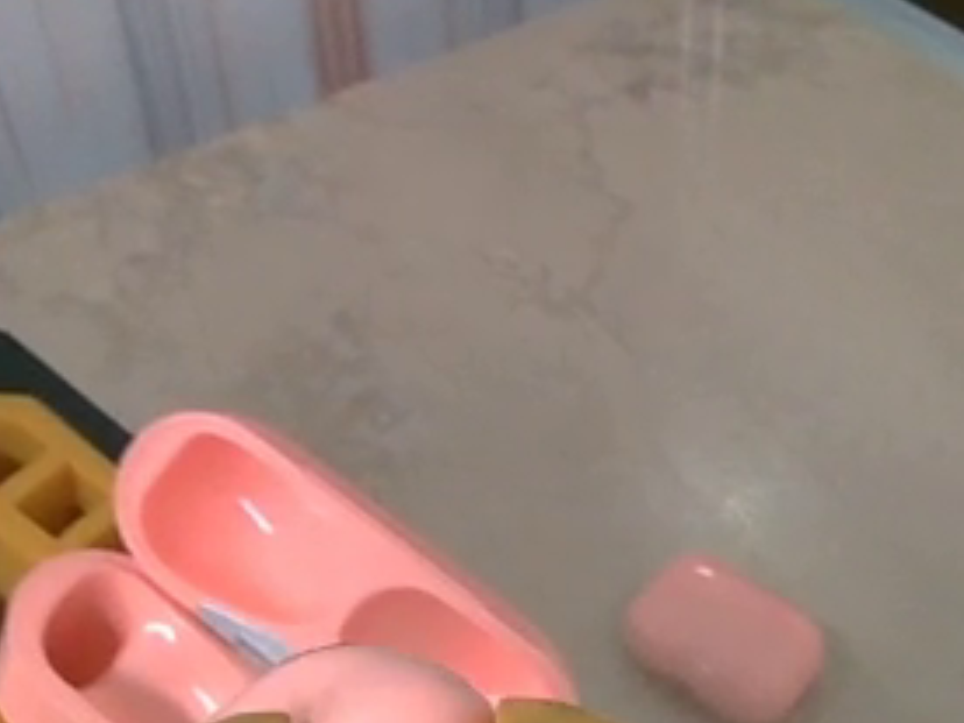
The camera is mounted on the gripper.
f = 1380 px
Query: To move the shut pink box near <724, 640> away from the middle of the image, do I slide it left or right?
Result: right
Query: Which side should I shove the shut pink box near <724, 640> from, left or right, so it slides out of the frame across the more distant side edge?
Result: right
